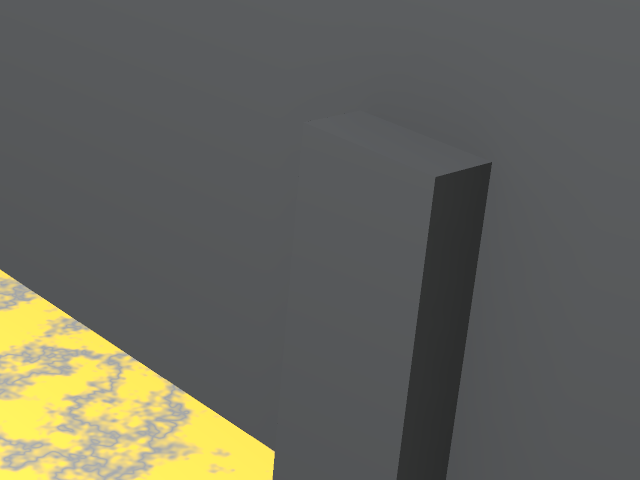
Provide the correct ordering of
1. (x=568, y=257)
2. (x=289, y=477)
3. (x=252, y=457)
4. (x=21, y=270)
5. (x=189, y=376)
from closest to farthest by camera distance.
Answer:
1. (x=568, y=257)
2. (x=289, y=477)
3. (x=189, y=376)
4. (x=21, y=270)
5. (x=252, y=457)

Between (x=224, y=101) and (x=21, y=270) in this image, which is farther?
(x=21, y=270)

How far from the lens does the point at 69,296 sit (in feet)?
1.933

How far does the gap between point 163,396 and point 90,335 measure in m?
0.090

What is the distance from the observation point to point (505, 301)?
1.329 feet

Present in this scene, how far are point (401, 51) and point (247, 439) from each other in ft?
1.321

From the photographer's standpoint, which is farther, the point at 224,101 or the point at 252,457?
the point at 252,457

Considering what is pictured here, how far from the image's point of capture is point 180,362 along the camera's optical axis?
21.16 inches

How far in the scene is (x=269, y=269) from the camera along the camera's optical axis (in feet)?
1.588

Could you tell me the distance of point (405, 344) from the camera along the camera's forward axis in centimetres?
40.2

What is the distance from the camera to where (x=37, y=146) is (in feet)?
1.911

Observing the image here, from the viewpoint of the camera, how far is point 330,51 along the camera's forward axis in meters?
0.437

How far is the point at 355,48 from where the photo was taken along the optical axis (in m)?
0.429

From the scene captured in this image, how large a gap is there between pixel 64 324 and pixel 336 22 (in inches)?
19.65

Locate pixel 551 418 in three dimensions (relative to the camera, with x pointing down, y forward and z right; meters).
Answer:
(0.053, 0.401, 0.069)

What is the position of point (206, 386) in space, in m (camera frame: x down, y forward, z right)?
(0.058, 0.528, -0.045)

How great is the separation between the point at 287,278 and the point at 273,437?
66 mm

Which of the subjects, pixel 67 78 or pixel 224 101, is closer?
pixel 224 101

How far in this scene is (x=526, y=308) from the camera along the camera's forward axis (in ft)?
1.311

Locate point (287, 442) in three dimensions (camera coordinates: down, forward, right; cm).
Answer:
(6.8, 45.4, -1.1)

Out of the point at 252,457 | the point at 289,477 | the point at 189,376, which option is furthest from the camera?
the point at 252,457

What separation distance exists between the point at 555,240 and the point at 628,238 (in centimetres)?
2.5

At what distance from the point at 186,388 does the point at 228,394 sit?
0.089 feet
